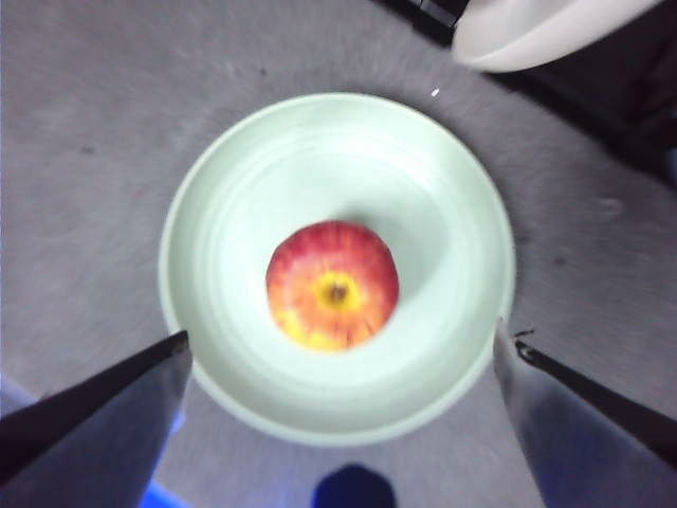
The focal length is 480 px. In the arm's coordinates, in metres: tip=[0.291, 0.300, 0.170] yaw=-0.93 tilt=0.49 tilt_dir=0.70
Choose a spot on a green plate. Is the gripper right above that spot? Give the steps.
Green plate: at (244, 180)
Where the gripper would land: (350, 329)
Error right in the picture ≈ -0.066 m
Error up in the picture ≈ 0.087 m
Picture right, in the arm's axes = (cos(yaw), sin(yaw)) = (cos(-0.93), sin(-0.93)) = (0.598, -0.802)
Picture up, in the arm's axes = (-sin(yaw), cos(yaw)) = (0.802, 0.598)
Move = error right × picture right + error up × picture up = -0.066 × (0.598, -0.802) + 0.087 × (0.802, 0.598) = (0.030, 0.105) m
Target = tip + move = (0.291, 0.300) + (0.030, 0.105) = (0.321, 0.405) m
Distance to move = √(0.030² + 0.105²) = 0.109 m
Lined up (within 0.02 m)? 0.109 ≥ 0.02, so no
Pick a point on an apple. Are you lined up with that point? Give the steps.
Apple: at (333, 284)
Where the gripper would land: (350, 329)
Error right in the picture ≈ -0.008 m
Error up in the picture ≈ 0.021 m
Picture right, in the arm's axes = (cos(yaw), sin(yaw)) = (cos(-0.93), sin(-0.93)) = (0.598, -0.802)
Picture up, in the arm's axes = (-sin(yaw), cos(yaw)) = (0.802, 0.598)
Move = error right × picture right + error up × picture up = -0.008 × (0.598, -0.802) + 0.021 × (0.802, 0.598) = (0.012, 0.019) m
Target = tip + move = (0.291, 0.300) + (0.012, 0.019) = (0.303, 0.319) m
Distance to move = √(0.012² + 0.019²) = 0.022 m
Lined up (within 0.02 m)? 0.022 ≥ 0.02, so no
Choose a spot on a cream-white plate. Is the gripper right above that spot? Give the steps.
Cream-white plate: at (540, 25)
Where the gripper would land: (350, 329)
Error right in the picture ≈ 0.066 m
Error up in the picture ≈ 0.109 m
Picture right, in the arm's axes = (cos(yaw), sin(yaw)) = (cos(-0.93), sin(-0.93)) = (0.598, -0.802)
Picture up, in the arm's axes = (-sin(yaw), cos(yaw)) = (0.802, 0.598)
Move = error right × picture right + error up × picture up = 0.066 × (0.598, -0.802) + 0.109 × (0.802, 0.598) = (0.127, 0.012) m
Target = tip + move = (0.291, 0.300) + (0.127, 0.012) = (0.418, 0.312) m
Distance to move = √(0.127² + 0.012²) = 0.128 m
Lined up (within 0.02 m)? 0.128 ≥ 0.02, so no
